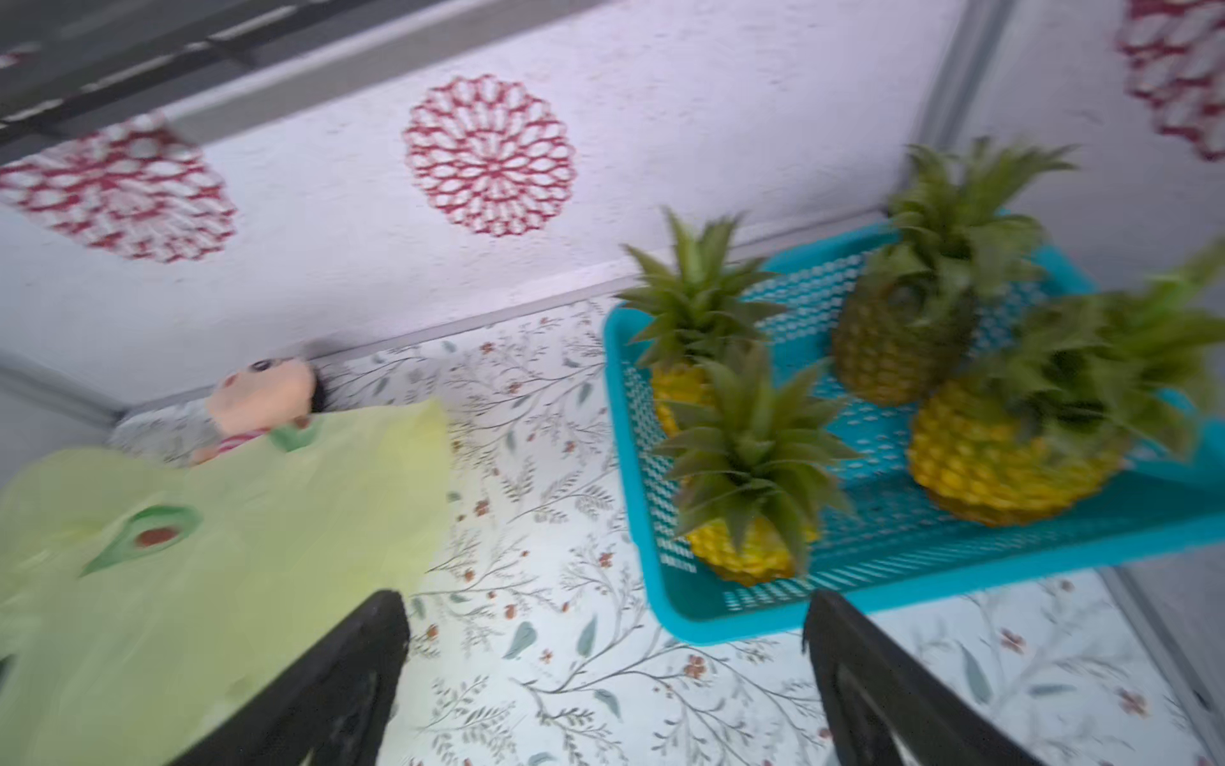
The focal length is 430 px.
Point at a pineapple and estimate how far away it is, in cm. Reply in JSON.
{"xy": [908, 320], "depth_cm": 30.5}
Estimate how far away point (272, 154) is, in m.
0.422
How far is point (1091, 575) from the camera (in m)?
0.313
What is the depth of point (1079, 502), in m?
0.290
